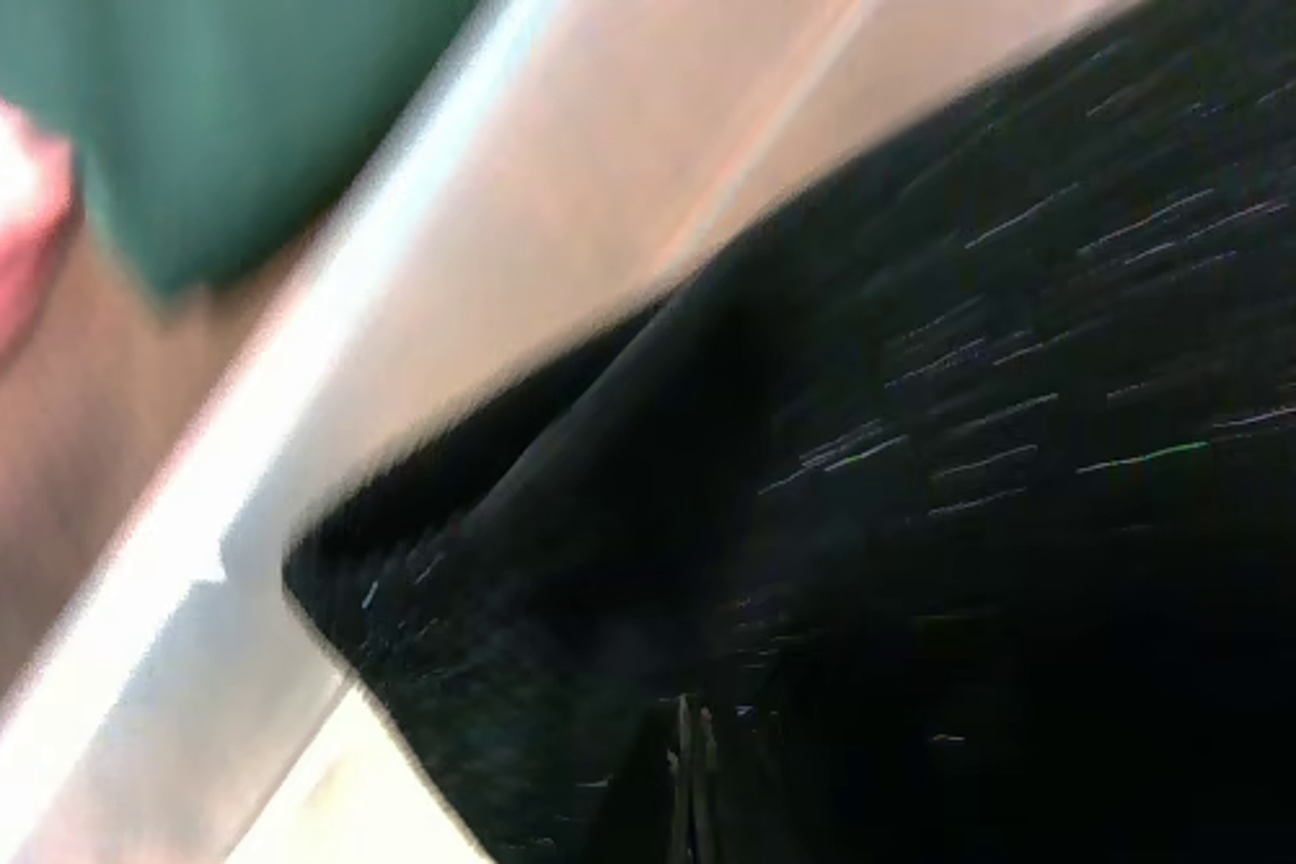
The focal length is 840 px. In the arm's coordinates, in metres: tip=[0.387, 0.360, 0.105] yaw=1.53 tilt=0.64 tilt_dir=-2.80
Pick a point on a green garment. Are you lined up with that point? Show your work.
Green garment: at (226, 102)
Where the gripper would land, going straight down: (810, 682)
Error right in the picture ≈ -0.137 m
Error up in the picture ≈ 0.141 m
Picture right, in the arm's axes = (cos(yaw), sin(yaw)) = (cos(1.53), sin(1.53)) = (0.041, 0.999)
Picture up, in the arm's axes = (-sin(yaw), cos(yaw)) = (-0.999, 0.041)
Move = error right × picture right + error up × picture up = -0.137 × (0.041, 0.999) + 0.141 × (-0.999, 0.041) = (-0.146, -0.131) m
New position = tip + move = (0.387, 0.360) + (-0.146, -0.131) = (0.241, 0.229) m
Length of the move = √((-0.146)² + (-0.131)²) = 0.196 m
Lined up (within 0.02 m)? 0.196 ≥ 0.02, so no
